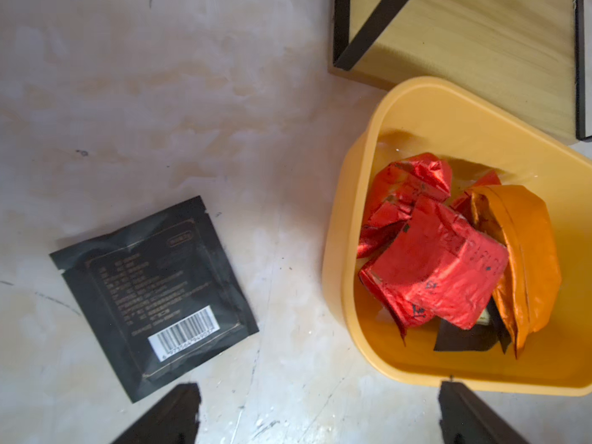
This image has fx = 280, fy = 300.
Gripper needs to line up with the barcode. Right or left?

left

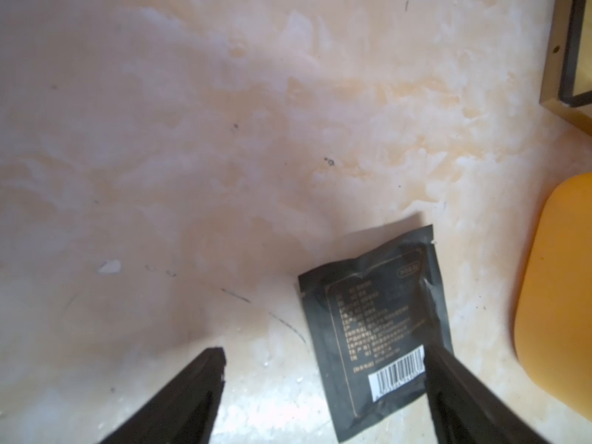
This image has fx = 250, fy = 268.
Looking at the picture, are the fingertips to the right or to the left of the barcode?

left

